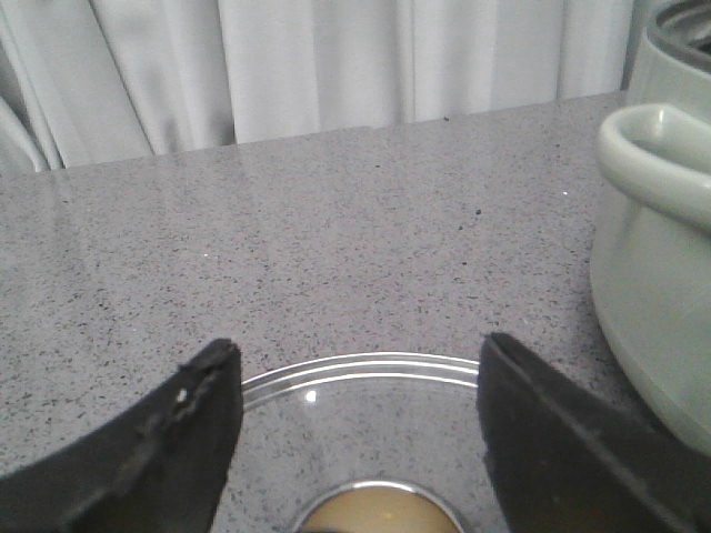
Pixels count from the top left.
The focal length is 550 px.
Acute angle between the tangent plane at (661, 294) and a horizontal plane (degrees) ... 87
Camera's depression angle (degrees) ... 33
